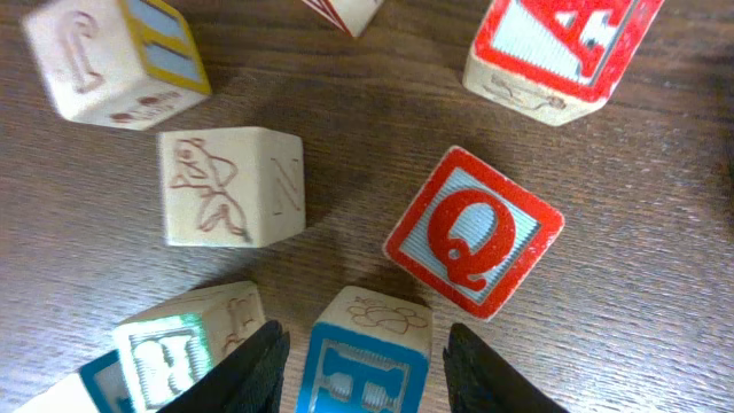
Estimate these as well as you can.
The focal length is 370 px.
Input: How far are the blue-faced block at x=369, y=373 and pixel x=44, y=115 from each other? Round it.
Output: 16 centimeters
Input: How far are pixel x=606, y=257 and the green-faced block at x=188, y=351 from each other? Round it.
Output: 12 centimeters
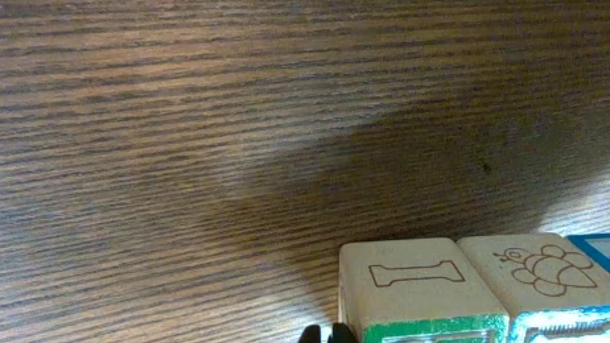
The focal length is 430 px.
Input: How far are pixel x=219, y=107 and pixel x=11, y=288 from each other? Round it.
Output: 5 centimeters
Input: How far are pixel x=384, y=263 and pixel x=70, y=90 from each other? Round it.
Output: 7 centimeters
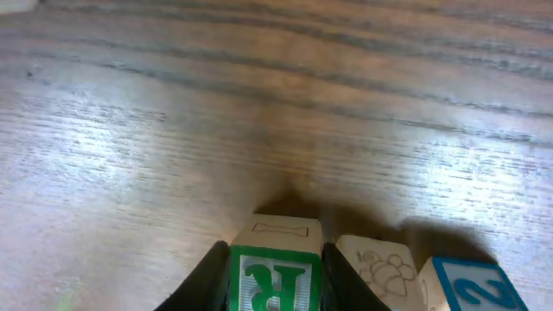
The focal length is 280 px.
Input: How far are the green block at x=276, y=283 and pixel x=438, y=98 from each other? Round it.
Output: 7 centimeters
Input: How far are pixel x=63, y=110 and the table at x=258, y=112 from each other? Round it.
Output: 8 centimeters
